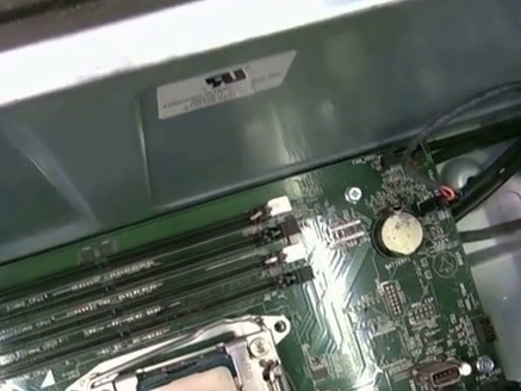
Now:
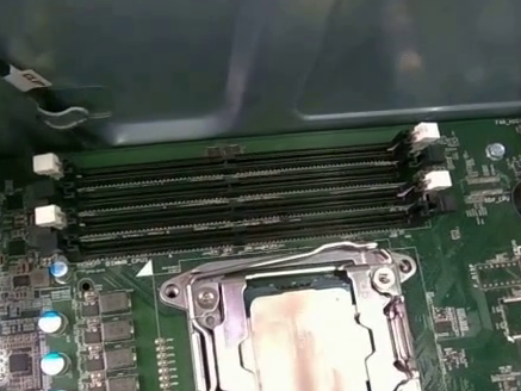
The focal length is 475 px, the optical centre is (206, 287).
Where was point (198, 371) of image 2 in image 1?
out of view
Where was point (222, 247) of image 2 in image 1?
[113, 344]
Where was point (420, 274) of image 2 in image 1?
[295, 330]
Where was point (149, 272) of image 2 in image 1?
[51, 381]
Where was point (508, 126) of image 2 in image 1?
[364, 165]
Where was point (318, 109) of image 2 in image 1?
[176, 199]
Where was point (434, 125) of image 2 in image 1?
[285, 199]
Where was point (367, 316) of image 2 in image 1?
[249, 384]
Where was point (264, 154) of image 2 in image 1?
[134, 248]
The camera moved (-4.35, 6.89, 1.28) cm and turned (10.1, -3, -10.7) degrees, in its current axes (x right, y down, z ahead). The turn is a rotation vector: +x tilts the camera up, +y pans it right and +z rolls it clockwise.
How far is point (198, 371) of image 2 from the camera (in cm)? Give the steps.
In image 1: out of view, so can't triangulate
Depth ≈ 17.2 cm
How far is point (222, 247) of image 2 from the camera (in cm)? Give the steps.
In image 1: (113, 344)
Lens distortion: small
Corrected for the turn = (113, 344) rotated by (-10.1, 3, 10.7) degrees = (119, 413)
Shift in y = 413 - 247 = 166 px
Pixels from centre = 413 - 287 = 126 px
Depth = (focal length × move down - pixels from centre × move ahead) / shift = (475 × 6.89 - 126 × 1.28) / 166 = (3272.75 - 161.28) / 166 = 3111.47 / 166 = 18.7 cm
